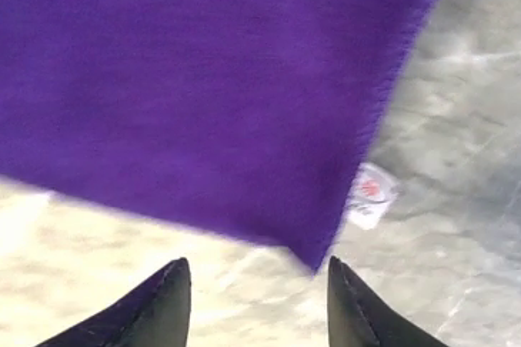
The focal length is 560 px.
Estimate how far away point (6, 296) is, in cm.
24.2
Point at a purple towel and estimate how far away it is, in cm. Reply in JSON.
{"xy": [166, 42], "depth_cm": 16.9}
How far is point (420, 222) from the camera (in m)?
0.21
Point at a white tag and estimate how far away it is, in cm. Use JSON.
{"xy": [374, 192], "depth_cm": 20.7}
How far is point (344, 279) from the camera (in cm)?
12.4
